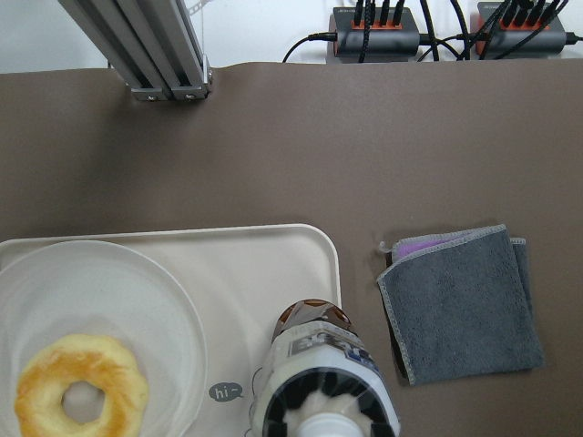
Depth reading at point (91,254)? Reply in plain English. In this image, the depth of point (91,254) is roughly 35.1 cm.
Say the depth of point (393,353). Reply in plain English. From the look of it, point (393,353) is 37.2 cm from the camera.
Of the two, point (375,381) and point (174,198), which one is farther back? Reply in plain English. Of point (375,381) and point (174,198), the one farther from the camera is point (174,198).
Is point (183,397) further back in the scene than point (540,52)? Nope.
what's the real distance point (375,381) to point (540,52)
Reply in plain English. The Euclidean distance from point (375,381) to point (540,52) measures 45.8 cm.
